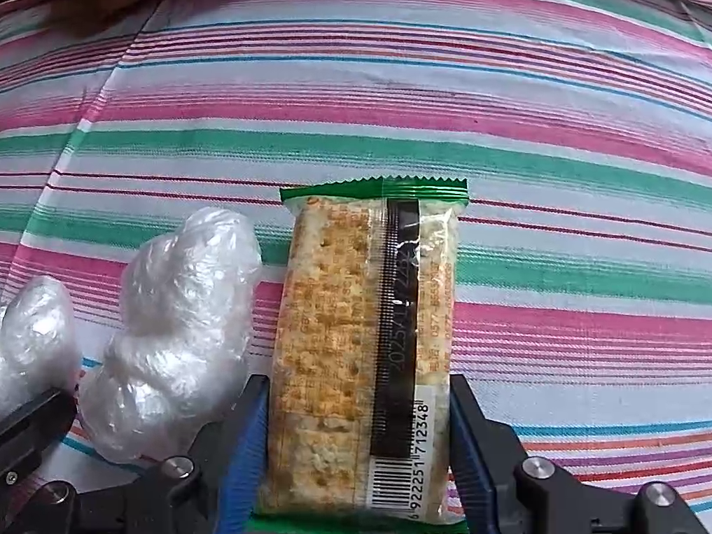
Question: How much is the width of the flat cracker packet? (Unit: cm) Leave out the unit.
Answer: 4.7

